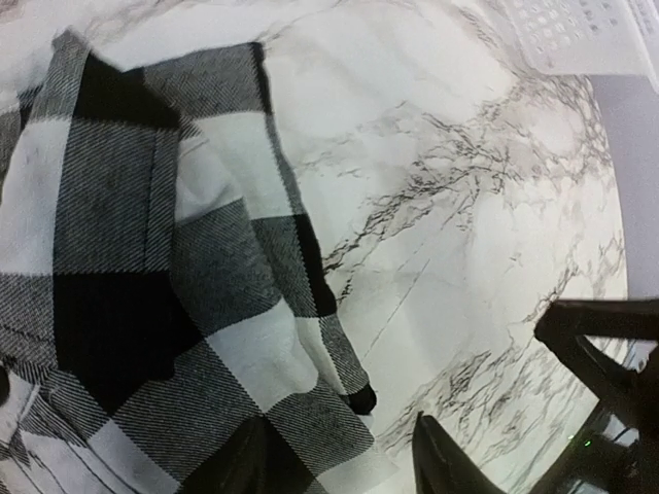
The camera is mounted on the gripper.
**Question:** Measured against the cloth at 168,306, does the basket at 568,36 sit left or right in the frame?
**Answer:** Right

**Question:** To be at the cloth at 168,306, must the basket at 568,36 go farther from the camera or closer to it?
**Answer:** Closer

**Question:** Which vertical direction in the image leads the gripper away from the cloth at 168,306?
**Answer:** Down

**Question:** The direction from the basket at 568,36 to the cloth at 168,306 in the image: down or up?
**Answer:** Down

